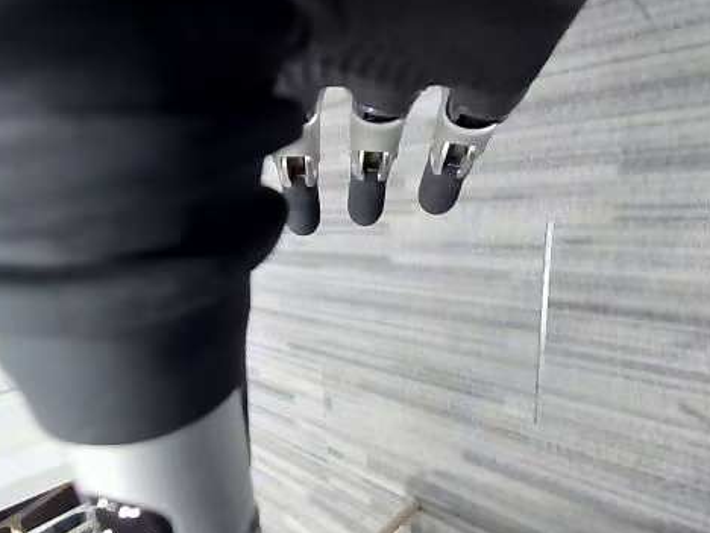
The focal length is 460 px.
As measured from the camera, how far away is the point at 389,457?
983mm

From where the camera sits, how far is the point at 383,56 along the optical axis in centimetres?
7.9

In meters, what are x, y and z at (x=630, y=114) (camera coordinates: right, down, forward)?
(0.333, -0.183, 0.551)

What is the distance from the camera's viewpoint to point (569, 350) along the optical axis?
666 mm

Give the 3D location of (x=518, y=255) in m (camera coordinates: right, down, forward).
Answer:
(0.246, -0.016, 0.690)

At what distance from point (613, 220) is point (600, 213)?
1.9 cm

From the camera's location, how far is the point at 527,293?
693mm

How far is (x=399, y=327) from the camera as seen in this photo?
884mm

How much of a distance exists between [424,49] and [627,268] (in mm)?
617

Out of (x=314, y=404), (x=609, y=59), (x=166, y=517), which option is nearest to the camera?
(x=166, y=517)

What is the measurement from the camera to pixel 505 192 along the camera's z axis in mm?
680

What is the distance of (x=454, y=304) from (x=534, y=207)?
0.717 ft

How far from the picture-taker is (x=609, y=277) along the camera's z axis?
0.608m

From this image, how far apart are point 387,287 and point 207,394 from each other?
2.709 ft

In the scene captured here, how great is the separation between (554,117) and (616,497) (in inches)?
21.64

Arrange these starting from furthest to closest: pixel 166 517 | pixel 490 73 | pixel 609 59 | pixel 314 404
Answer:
pixel 314 404 → pixel 609 59 → pixel 490 73 → pixel 166 517

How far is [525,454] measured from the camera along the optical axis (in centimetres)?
75.4

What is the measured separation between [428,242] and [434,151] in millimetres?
648

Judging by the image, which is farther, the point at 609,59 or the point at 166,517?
the point at 609,59

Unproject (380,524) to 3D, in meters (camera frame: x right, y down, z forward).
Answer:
(0.056, 0.591, 1.051)

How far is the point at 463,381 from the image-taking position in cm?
81.0

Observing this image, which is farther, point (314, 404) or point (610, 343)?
point (314, 404)

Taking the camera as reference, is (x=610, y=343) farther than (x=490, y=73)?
Yes
